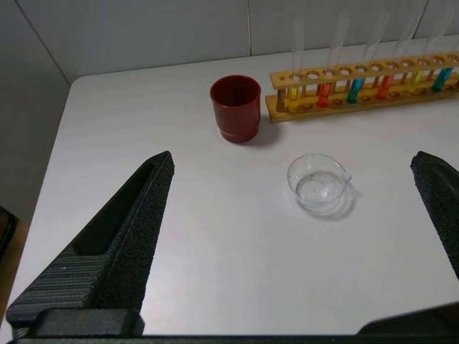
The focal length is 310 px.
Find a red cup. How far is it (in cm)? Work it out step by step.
Position in the image: (235, 90)
Opposite edges: (235, 75), (235, 142)
Size in the image = 142 − 75 = 67 px
Real size ≈ 11.1 cm
Distance from the camera = focal length × real size / size in the image = 310 × 11.1 / 67 = 51.4 cm
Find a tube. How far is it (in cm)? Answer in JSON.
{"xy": [343, 17], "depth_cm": 64.2}
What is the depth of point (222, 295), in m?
0.384
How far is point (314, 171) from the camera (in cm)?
48.7
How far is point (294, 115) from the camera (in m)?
0.548
